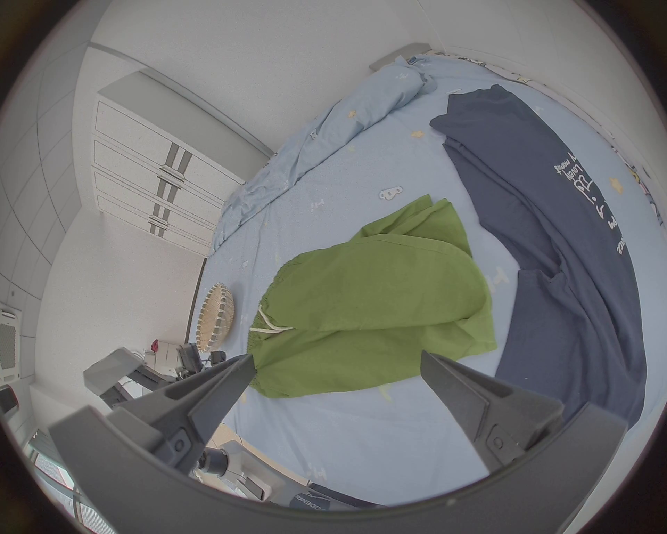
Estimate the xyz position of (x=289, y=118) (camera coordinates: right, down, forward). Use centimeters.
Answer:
(-37.1, -127.2, 124.4)

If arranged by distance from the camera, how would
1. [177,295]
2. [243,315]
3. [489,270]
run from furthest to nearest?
1. [177,295]
2. [243,315]
3. [489,270]

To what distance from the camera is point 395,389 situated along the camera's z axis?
21.9 centimetres

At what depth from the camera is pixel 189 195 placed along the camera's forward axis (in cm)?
127.7

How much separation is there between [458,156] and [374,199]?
196 mm

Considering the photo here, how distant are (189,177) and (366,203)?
1.550 meters

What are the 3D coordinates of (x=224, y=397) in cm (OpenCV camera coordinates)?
(-4.2, 5.0, 5.3)

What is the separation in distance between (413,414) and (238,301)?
24.92 inches

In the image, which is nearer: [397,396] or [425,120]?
[397,396]

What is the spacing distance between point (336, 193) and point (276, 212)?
0.308 m

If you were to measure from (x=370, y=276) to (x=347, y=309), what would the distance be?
0.061 metres

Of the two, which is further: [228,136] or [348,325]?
[228,136]

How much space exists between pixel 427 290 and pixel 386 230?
0.466 ft

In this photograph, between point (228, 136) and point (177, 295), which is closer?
point (228, 136)

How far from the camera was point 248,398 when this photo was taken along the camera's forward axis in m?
0.404

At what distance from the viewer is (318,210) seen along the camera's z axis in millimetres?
496

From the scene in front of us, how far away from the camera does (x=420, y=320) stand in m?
0.205

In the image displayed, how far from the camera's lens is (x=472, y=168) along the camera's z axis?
24.6 cm

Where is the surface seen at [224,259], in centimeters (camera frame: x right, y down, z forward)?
(-61.6, -4.7, 92.9)

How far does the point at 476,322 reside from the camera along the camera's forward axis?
161 millimetres

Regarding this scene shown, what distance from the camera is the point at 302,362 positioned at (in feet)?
1.012

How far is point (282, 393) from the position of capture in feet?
1.041

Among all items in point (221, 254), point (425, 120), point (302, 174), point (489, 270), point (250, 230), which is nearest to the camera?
point (489, 270)
